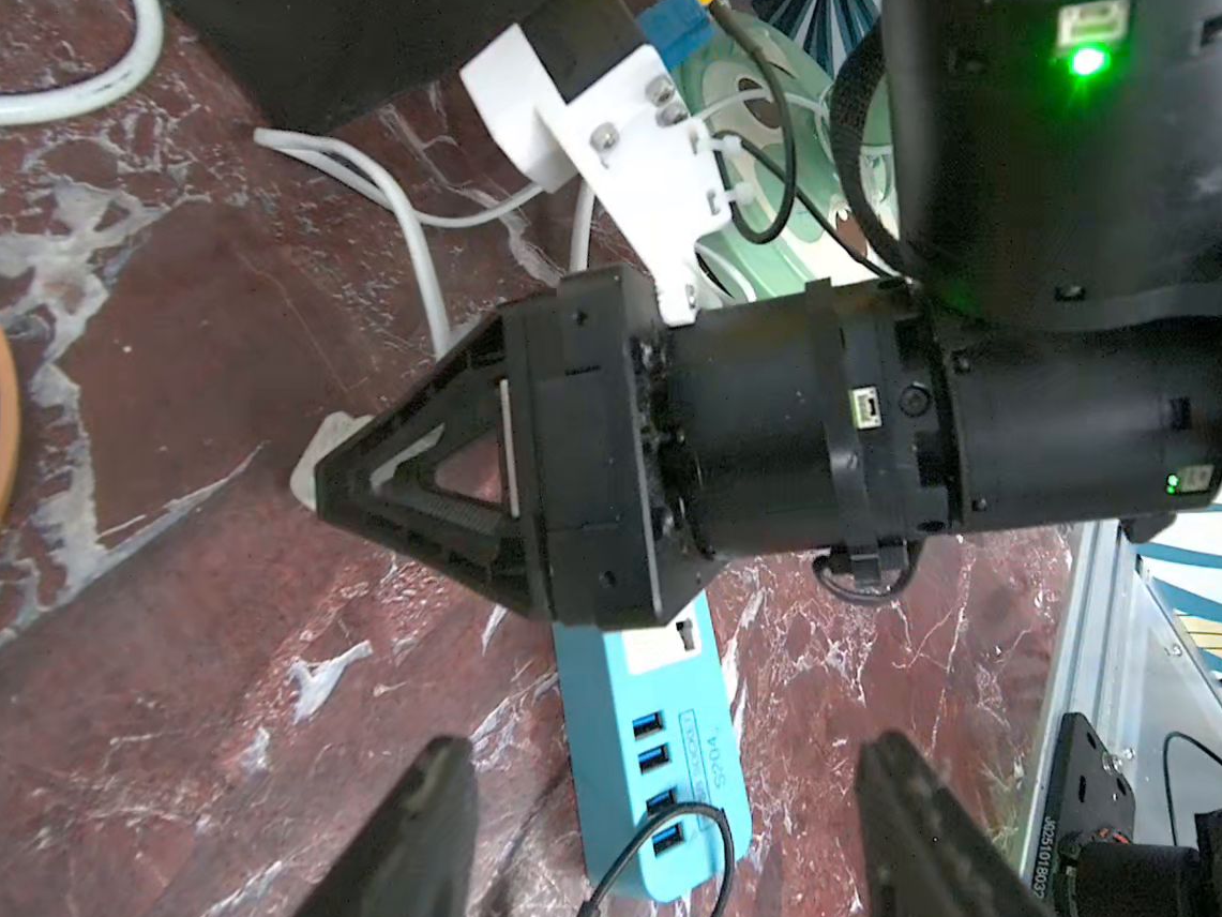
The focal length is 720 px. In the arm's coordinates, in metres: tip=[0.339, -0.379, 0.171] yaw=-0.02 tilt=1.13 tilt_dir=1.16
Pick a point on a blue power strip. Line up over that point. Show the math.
Blue power strip: pixel (642, 680)
Going straight down, the gripper lands at: (311, 778)
Offset right in the picture ≈ 0.090 m
Offset up in the picture ≈ 0.027 m
Picture right, in the arm's axes = (cos(yaw), sin(yaw)) = (cos(-0.02), sin(-0.02)) = (1.000, -0.020)
Picture up, in the arm's axes = (-sin(yaw), cos(yaw)) = (0.020, 1.000)
Move = offset right × picture right + offset up × picture up = 0.090 × (1.000, -0.020) + 0.027 × (0.020, 1.000) = (0.091, 0.025) m
New position = tip + move = (0.339, -0.379) + (0.091, 0.025) = (0.430, -0.354) m
Distance to move = √(0.091² + 0.025²) = 0.094 m
Lined up before moving (within 0.02 m)? 0.094 ≥ 0.02, so no
